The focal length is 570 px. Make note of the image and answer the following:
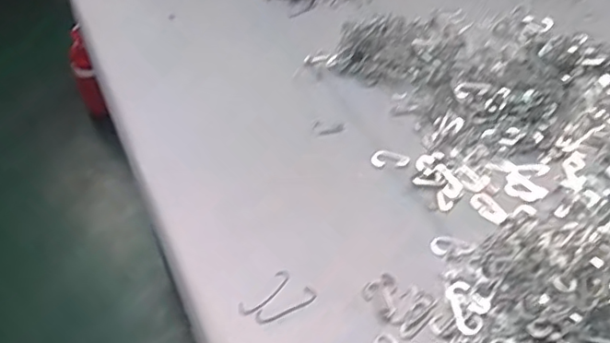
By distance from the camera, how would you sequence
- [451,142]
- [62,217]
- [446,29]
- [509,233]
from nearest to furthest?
[509,233] < [451,142] < [446,29] < [62,217]

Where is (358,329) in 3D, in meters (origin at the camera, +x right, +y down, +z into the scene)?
(0.044, 0.128, 0.465)

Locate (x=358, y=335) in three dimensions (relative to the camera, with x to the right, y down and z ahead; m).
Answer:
(0.043, 0.132, 0.461)

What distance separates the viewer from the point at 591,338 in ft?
1.446

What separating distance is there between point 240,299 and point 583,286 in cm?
28.7

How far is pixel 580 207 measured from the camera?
0.553m

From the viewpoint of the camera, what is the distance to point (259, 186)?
1.904ft

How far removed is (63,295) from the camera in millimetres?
1516

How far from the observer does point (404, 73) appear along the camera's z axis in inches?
26.91

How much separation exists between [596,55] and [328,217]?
1.319 feet

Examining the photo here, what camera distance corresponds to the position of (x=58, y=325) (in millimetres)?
1479

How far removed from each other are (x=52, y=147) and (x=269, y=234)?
147.1 cm

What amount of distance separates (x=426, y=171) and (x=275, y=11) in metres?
0.350

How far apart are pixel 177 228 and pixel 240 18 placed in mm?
356

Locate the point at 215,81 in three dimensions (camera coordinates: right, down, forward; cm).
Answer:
(-11.5, -11.5, 73.2)

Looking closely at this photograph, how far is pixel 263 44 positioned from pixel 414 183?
0.302 m

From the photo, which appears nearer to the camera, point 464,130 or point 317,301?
point 317,301

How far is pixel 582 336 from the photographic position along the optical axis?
443 mm

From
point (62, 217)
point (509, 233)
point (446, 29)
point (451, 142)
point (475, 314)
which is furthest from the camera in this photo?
point (62, 217)

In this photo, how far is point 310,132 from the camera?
0.631 meters

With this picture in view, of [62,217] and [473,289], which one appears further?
[62,217]

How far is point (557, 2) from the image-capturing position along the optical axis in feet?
2.619
